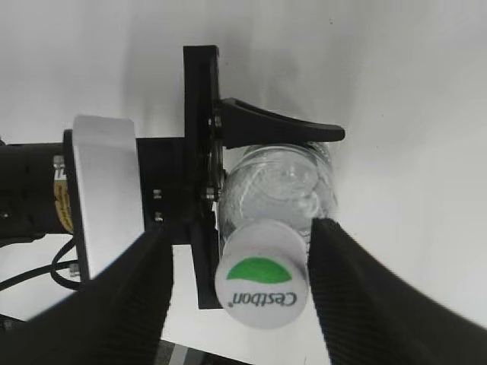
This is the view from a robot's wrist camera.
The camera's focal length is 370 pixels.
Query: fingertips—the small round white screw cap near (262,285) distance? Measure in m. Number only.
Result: 0.015
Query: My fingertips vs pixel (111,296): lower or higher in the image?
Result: higher
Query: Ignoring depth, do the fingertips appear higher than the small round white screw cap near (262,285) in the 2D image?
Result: yes
